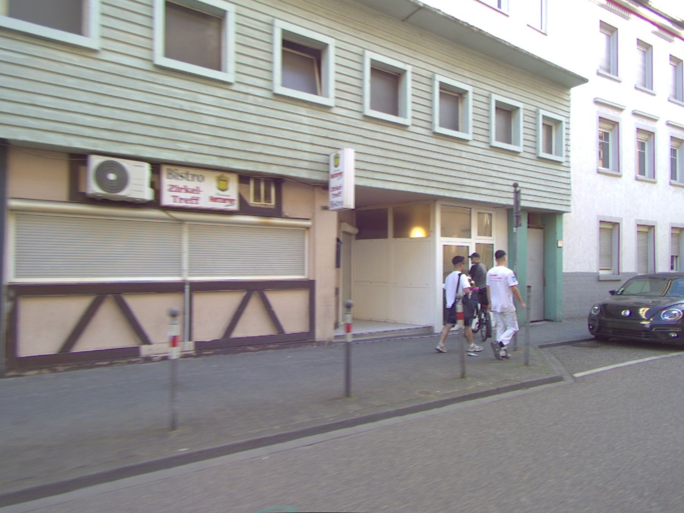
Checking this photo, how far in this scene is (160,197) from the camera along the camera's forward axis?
6.13 m

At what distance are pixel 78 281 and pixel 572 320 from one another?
12.1m

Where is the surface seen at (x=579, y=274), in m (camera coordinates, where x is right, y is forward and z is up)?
(7.07, 12.96, -0.51)

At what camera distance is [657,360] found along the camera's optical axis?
733 cm

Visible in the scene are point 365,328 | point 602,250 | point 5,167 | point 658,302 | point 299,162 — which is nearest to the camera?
point 5,167

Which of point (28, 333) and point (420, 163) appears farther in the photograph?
point (420, 163)

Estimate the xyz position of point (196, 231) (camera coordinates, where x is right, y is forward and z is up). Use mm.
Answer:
(-2346, 6657, 388)

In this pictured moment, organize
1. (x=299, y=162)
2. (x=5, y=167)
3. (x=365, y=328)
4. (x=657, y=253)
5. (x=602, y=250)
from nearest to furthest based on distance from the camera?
(x=5, y=167)
(x=299, y=162)
(x=365, y=328)
(x=602, y=250)
(x=657, y=253)

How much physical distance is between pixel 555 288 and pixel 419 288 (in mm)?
4851

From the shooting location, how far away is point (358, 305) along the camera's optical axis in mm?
10953

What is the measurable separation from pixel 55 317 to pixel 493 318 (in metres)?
6.63

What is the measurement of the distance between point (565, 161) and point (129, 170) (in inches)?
454

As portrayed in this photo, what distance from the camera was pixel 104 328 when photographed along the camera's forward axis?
19.3 ft

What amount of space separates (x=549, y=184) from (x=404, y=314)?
17.6 ft

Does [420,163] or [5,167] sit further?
[420,163]

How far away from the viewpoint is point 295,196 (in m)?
7.63

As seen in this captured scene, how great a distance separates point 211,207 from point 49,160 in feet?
7.36

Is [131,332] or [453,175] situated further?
[453,175]

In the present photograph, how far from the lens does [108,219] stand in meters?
5.96

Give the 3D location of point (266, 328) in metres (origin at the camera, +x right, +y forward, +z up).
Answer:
(-1.32, 7.29, -1.22)

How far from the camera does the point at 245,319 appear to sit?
7056 millimetres

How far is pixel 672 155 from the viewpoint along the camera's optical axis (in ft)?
54.0

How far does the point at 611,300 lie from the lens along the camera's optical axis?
359 inches
